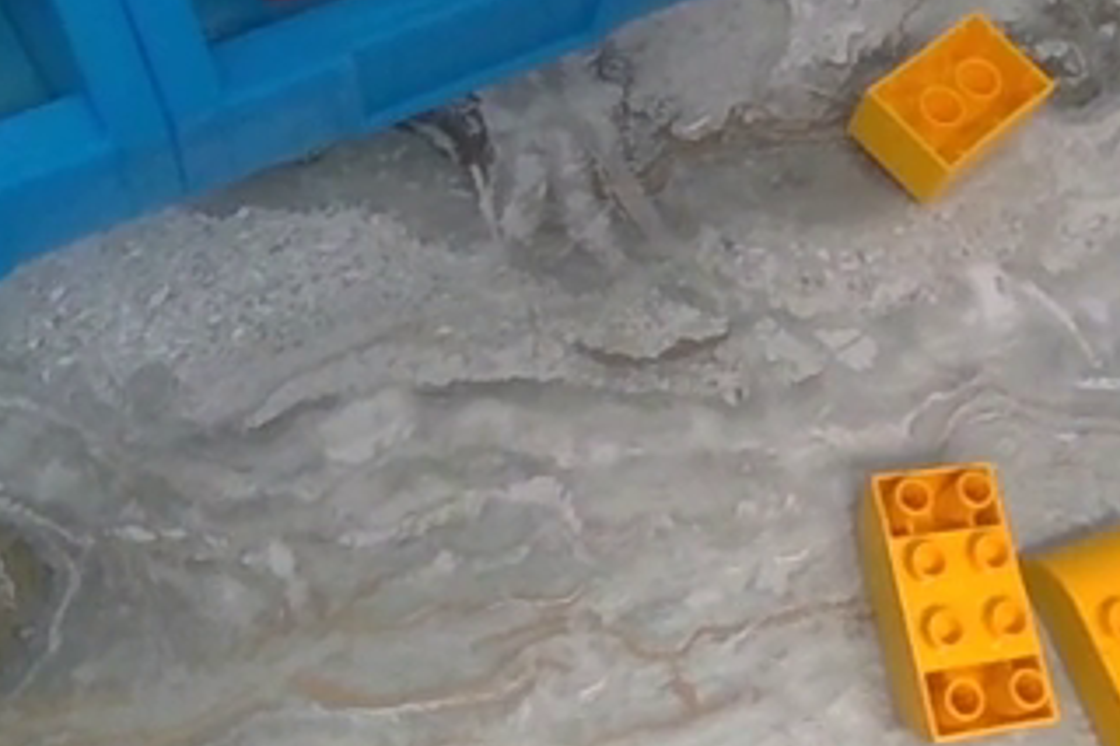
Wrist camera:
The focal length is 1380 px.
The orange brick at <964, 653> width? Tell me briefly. The width across the orange brick at <964, 653> works out to 3.4 cm.
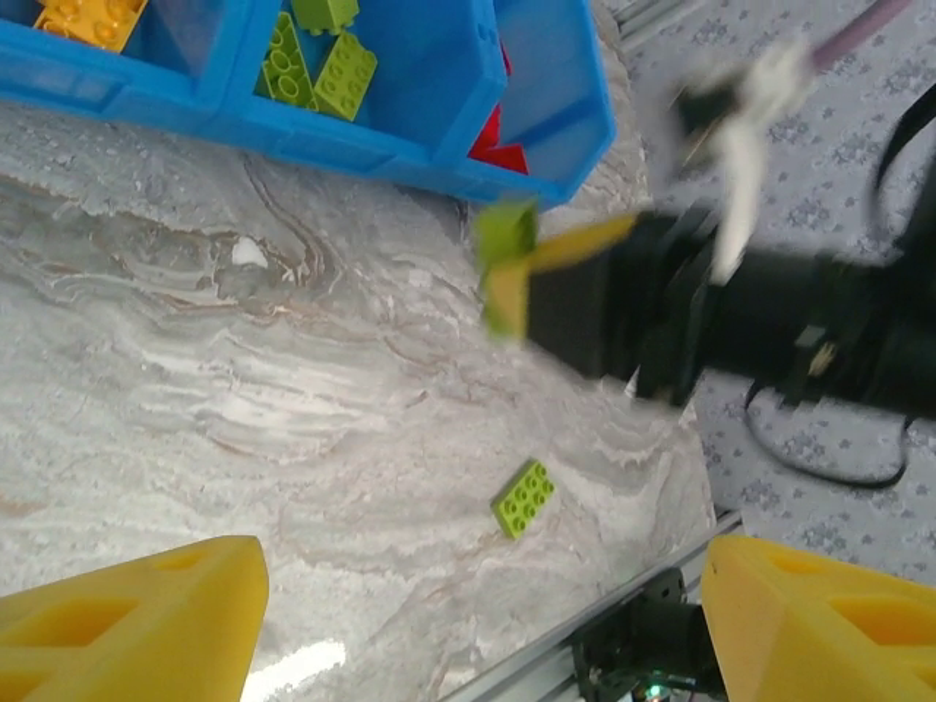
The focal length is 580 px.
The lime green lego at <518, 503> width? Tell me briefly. The width across the lime green lego at <518, 503> works out to 3.2 cm.
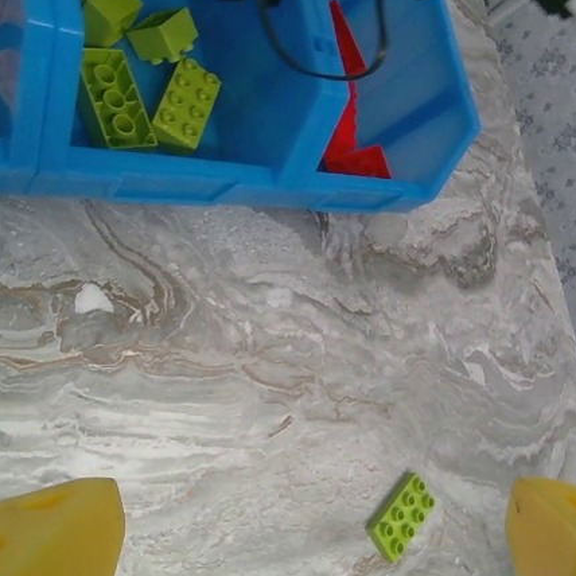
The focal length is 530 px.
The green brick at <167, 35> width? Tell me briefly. The width across the green brick at <167, 35> works out to 4.2 cm.
